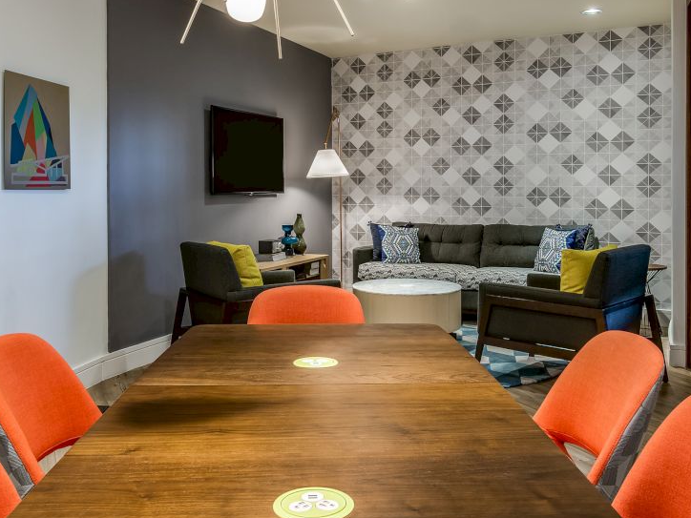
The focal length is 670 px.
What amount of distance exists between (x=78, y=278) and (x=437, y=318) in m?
2.23

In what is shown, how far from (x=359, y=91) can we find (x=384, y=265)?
2.04 meters

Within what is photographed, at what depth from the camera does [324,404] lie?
143 cm

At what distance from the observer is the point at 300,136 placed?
21.4ft

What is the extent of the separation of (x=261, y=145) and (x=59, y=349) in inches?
104

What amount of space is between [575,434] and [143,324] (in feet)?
11.4

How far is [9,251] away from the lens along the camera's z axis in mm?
3326

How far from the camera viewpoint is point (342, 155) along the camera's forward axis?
7.21 metres

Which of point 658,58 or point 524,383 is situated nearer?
point 524,383

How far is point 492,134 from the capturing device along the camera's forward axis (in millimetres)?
6554

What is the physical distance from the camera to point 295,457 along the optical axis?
1.15 meters

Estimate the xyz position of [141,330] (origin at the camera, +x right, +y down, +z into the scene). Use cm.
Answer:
(-137, 47, 451)

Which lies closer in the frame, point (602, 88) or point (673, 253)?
point (673, 253)

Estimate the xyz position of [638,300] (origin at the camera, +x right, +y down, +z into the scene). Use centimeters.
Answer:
(179, 24, 414)

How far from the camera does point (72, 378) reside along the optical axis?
5.68 ft

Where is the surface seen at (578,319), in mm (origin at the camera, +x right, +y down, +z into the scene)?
(1316, 333, 3825)

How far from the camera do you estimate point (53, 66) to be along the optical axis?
361 centimetres

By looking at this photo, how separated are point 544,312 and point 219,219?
263 cm

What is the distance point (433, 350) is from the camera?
193 centimetres

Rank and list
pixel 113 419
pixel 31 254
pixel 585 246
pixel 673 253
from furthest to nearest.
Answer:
pixel 585 246 → pixel 673 253 → pixel 31 254 → pixel 113 419

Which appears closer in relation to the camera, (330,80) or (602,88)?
(602,88)

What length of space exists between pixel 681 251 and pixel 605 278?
114 cm

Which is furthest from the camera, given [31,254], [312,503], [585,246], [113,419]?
[585,246]
